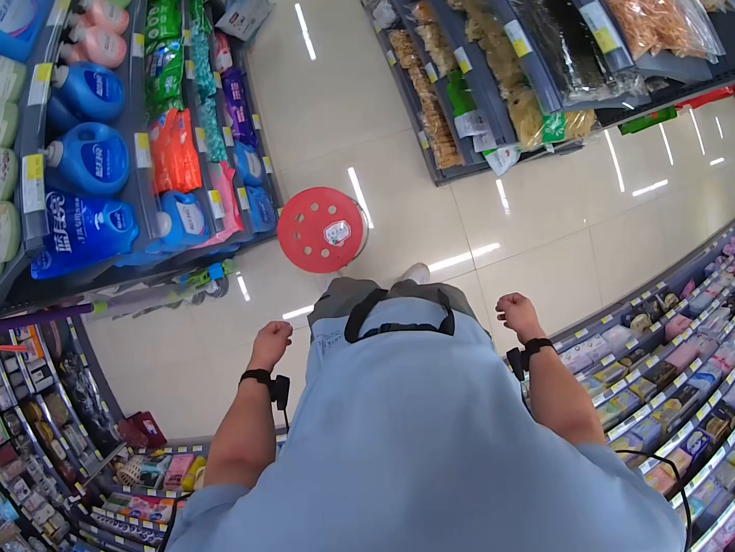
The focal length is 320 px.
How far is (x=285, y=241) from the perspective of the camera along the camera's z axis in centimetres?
111.8

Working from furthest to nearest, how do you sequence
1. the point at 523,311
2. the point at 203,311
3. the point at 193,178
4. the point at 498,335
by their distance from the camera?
the point at 203,311, the point at 498,335, the point at 193,178, the point at 523,311

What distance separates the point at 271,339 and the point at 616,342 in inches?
67.96

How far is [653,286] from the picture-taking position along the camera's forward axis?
1.47 meters

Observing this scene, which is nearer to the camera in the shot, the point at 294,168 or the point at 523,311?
the point at 523,311

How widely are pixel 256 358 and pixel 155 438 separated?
184.2 centimetres

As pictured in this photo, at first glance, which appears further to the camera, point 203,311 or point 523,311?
point 203,311

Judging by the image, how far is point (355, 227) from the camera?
114.8 cm

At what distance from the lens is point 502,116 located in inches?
29.26

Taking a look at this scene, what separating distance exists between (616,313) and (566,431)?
5.405 ft

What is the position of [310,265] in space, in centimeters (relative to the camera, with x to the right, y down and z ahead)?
(-20.9, -3.9, 116.1)

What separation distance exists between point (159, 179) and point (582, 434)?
1041 mm

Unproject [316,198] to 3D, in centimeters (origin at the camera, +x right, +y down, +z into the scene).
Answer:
(-18.7, -27.8, 111.3)

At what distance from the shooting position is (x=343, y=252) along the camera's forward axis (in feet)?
3.81

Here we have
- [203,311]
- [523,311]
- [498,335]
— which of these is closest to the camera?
[523,311]

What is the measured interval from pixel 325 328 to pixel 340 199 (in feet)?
2.13

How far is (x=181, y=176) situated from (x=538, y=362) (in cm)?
94.2

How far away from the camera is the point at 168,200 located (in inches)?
25.52

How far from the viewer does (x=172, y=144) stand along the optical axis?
27.81 inches

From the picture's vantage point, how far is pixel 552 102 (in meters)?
0.49

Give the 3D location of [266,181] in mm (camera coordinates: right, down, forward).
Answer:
(-461, -418, 1339)

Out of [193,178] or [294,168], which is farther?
[294,168]

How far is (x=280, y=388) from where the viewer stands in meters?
0.60
